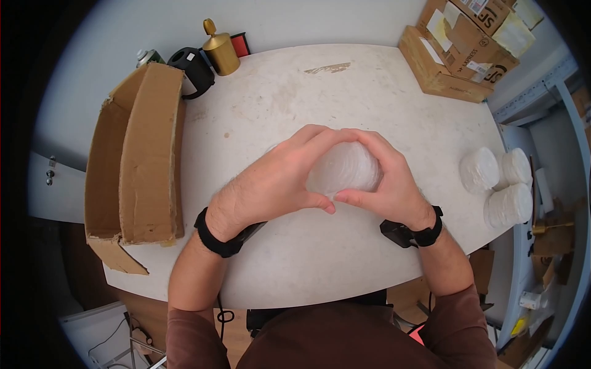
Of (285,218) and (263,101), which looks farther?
(263,101)

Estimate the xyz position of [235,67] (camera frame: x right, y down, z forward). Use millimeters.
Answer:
(-204, -310, 366)

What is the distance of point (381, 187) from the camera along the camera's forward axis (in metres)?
0.226

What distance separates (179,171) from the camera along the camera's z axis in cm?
32.6

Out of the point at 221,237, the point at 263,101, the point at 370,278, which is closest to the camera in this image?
the point at 221,237

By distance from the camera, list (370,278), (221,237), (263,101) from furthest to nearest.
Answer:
(263,101), (370,278), (221,237)

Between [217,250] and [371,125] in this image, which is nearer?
[217,250]

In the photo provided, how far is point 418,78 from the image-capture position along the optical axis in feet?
1.237

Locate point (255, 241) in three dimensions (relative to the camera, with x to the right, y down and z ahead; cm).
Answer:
(-10.8, 8.9, 31.4)

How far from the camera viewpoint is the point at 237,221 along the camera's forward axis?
0.586 ft

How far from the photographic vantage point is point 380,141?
0.221 meters

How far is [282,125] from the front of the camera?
1.153ft

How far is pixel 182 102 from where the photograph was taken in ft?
1.146

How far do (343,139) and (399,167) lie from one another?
0.078m

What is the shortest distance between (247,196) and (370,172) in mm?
152

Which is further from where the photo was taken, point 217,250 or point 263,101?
point 263,101

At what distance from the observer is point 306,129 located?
221mm

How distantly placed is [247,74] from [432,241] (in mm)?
510

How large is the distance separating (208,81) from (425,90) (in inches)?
21.65

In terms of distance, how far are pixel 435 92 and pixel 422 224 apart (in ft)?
1.222

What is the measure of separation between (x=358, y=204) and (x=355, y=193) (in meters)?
0.015

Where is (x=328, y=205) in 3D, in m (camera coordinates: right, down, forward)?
(0.014, 0.019, 0.241)

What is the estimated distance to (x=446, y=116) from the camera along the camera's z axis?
375mm
